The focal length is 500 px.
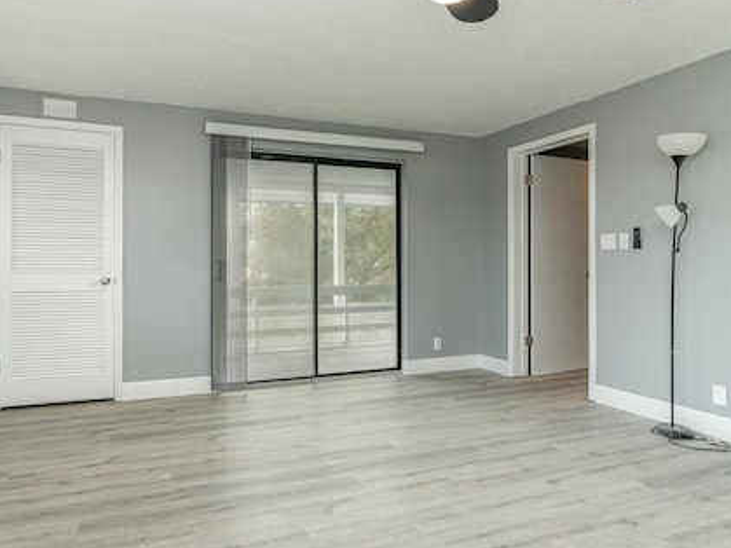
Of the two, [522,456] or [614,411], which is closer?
[522,456]

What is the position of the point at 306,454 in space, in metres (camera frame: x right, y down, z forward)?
(-0.36, 1.07, 2.98)

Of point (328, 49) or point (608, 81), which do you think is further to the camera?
point (608, 81)

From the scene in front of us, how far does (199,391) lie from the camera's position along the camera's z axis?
4.25m

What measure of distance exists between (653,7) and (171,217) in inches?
140

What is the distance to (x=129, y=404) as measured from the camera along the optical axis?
3.90m

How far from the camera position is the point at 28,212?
3.68 metres

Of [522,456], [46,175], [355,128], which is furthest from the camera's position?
[355,128]

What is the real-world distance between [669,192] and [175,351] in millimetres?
3949

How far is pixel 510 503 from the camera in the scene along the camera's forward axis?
2.46 metres

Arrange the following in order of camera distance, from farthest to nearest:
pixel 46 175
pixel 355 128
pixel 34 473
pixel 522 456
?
pixel 355 128 → pixel 46 175 → pixel 522 456 → pixel 34 473

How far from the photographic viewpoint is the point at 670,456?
124 inches

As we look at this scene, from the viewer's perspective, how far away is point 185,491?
8.05 ft

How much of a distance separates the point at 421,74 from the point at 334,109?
99 centimetres

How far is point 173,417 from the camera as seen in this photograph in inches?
141

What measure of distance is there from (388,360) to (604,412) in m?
1.98

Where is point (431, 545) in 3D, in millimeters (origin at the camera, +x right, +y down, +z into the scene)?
(254, 1082, 2071)

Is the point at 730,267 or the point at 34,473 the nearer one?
the point at 34,473

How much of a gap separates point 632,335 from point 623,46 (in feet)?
6.79

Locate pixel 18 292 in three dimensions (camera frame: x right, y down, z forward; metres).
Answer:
(-2.68, 0.14, 3.66)

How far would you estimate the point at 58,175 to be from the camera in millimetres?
3766

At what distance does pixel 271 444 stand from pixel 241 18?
8.21 feet

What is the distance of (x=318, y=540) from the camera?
2.07 metres
